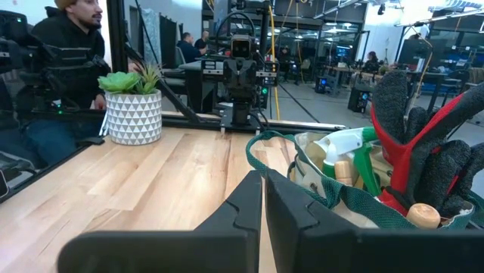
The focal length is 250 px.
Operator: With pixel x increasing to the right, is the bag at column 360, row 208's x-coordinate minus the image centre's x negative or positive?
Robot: positive
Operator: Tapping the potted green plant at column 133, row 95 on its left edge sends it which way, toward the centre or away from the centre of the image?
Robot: toward the centre
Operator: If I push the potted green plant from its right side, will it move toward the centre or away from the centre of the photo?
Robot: away from the centre
